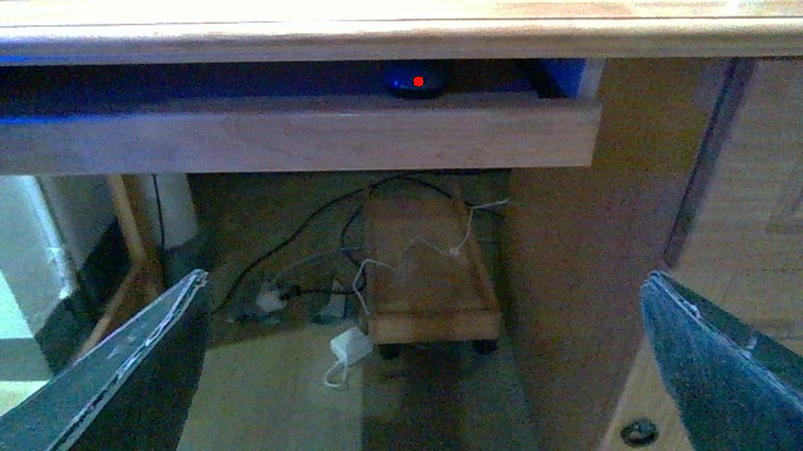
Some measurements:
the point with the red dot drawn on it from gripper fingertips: 0.274 meters
